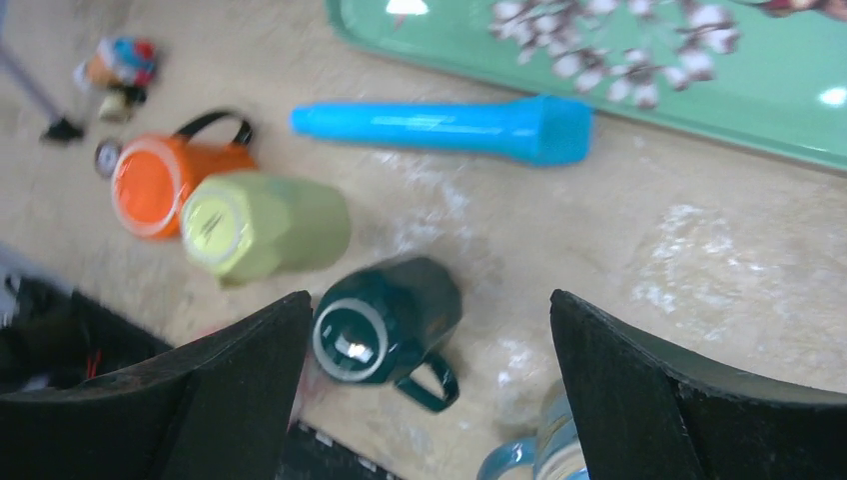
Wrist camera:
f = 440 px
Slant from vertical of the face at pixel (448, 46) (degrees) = 90
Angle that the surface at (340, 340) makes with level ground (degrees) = 2
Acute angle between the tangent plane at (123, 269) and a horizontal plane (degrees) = 0
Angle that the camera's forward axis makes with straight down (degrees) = 19
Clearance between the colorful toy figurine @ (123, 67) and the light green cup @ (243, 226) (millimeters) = 203
